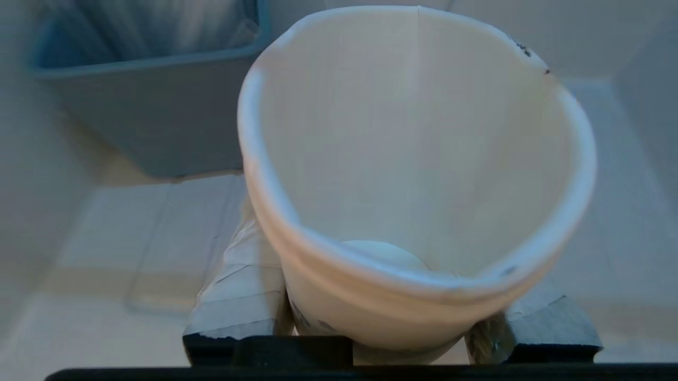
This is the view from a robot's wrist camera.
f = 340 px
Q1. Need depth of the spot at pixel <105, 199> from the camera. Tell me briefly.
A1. The spot at pixel <105, 199> lies at roughly 46.3 centimetres from the camera.

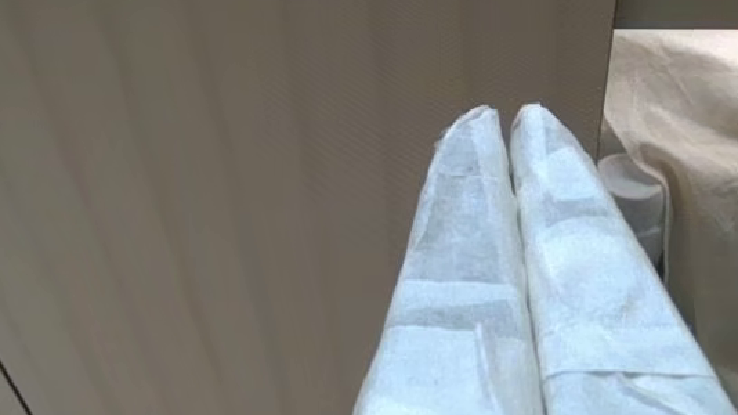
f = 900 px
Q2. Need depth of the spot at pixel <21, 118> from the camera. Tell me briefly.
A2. The spot at pixel <21, 118> lies at roughly 50.2 centimetres from the camera.

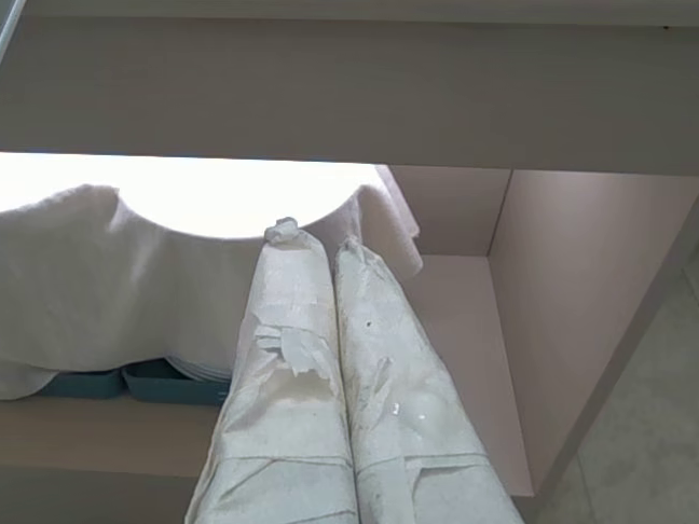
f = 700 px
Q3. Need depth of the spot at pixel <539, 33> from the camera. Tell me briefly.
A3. The spot at pixel <539, 33> lies at roughly 36.8 centimetres from the camera.

